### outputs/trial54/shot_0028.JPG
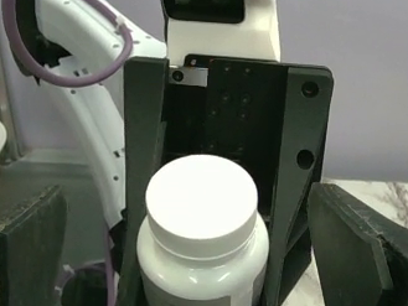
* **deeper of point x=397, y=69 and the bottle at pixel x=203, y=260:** point x=397, y=69
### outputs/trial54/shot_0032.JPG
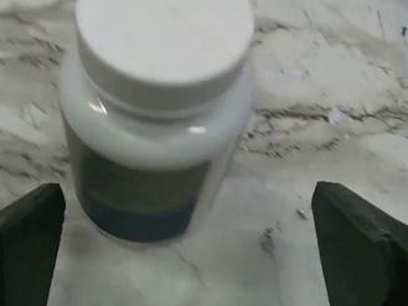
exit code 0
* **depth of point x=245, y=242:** 174 millimeters
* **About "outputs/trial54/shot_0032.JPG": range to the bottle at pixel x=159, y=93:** 98 millimeters
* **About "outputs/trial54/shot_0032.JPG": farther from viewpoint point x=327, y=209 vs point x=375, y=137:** point x=375, y=137
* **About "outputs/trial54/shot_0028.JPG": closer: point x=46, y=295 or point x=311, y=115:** point x=46, y=295
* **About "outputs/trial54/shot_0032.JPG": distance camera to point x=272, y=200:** 184 millimeters
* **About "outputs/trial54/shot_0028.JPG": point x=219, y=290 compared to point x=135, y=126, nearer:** point x=219, y=290
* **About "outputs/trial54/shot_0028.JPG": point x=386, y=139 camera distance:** 820 millimeters
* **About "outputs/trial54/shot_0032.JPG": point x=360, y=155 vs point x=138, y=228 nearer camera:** point x=138, y=228
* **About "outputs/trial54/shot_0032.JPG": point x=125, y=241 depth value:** 168 millimeters
